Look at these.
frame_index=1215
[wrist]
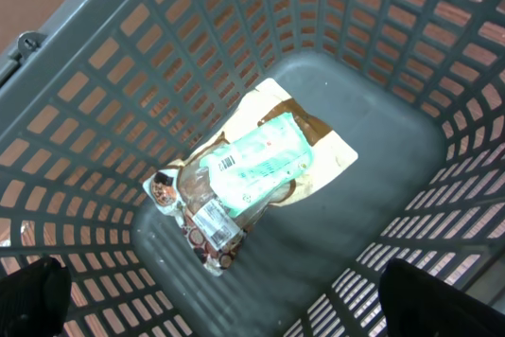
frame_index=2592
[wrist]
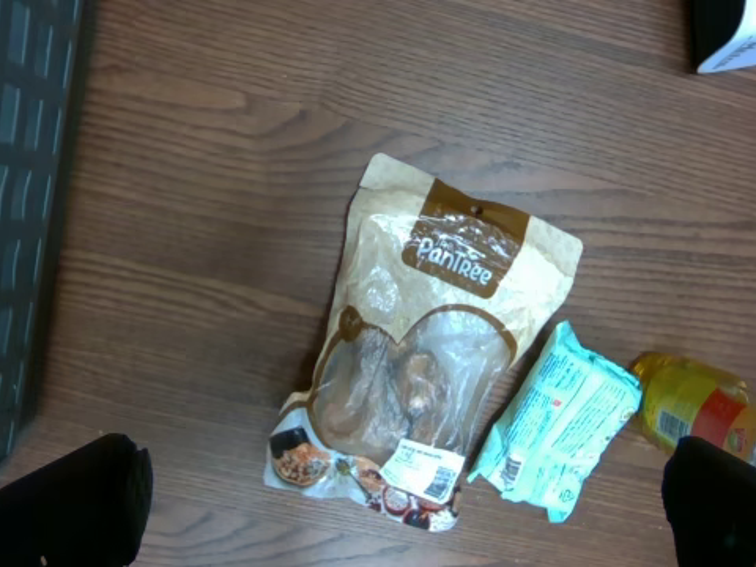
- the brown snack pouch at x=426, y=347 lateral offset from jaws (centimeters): 2 to the right
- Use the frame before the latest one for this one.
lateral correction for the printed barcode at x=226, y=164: right
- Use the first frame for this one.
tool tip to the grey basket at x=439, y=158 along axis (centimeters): 23
